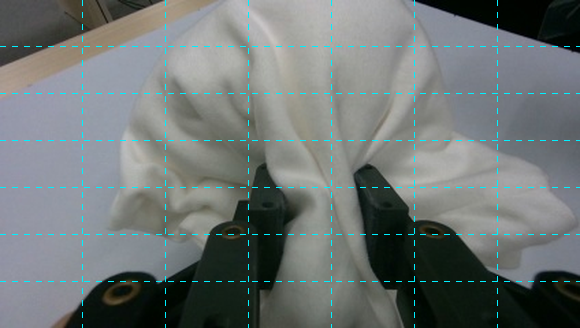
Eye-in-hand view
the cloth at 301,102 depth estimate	87 millimetres.
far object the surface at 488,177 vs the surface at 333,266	The surface at 488,177.
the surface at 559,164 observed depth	214 millimetres.
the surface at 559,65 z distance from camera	285 millimetres.
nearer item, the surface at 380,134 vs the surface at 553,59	The surface at 380,134.
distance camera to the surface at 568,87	265 millimetres.
